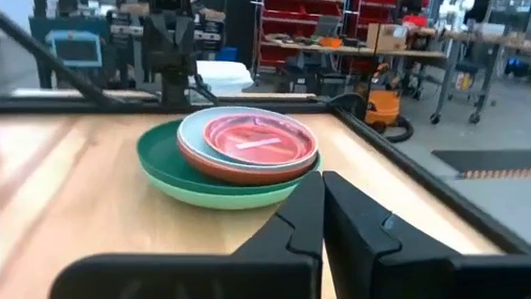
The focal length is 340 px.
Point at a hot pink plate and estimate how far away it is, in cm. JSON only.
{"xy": [258, 139], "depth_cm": 49.5}
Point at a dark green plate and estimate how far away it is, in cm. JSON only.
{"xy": [154, 148], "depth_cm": 46.2}
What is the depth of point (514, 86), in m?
5.761
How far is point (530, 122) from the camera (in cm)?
406.7
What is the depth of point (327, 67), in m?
3.393
